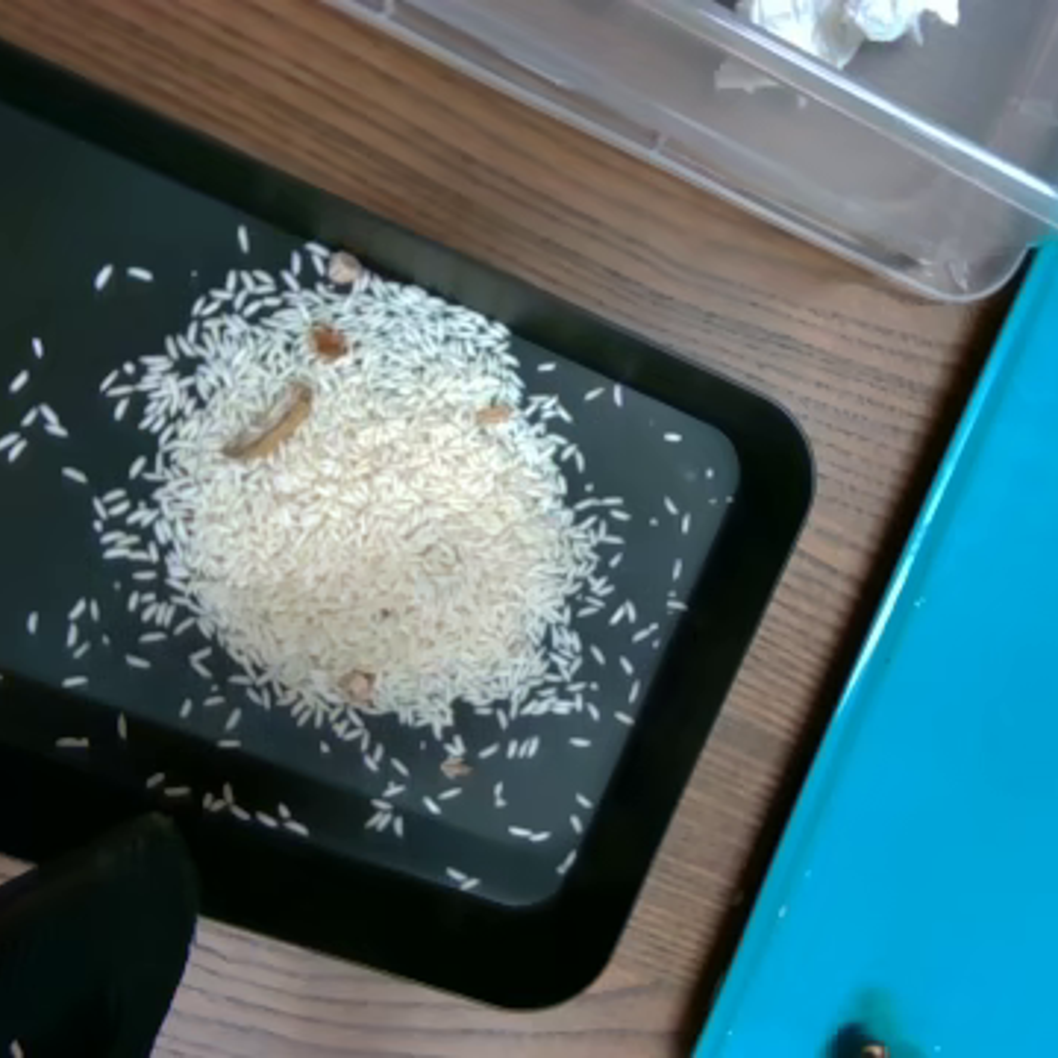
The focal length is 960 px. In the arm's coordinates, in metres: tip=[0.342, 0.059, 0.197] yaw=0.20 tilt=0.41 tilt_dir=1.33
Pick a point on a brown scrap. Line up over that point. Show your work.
Brown scrap: pixel (254, 445)
Spot straight below the gripper: (532, 584)
Error right in the picture ≈ -0.078 m
Error up in the picture ≈ 0.041 m
Picture right, in the arm's axes = (cos(yaw), sin(yaw)) = (cos(0.20), sin(0.20)) = (0.980, 0.199)
Picture up, in the arm's axes = (-sin(yaw), cos(yaw)) = (-0.199, 0.980)
Move = error right · picture right + error up · picture up = -0.078 · (0.980, 0.199) + 0.041 · (-0.199, 0.980) = (-0.085, 0.025) m
New position = tip + move = (0.342, 0.059) + (-0.085, 0.025) = (0.257, 0.084) m
Distance to move = √((-0.085)² + 0.025²) = 0.089 m
Lined up before the move (within 0.02 m)? 0.089 ≥ 0.02, so no
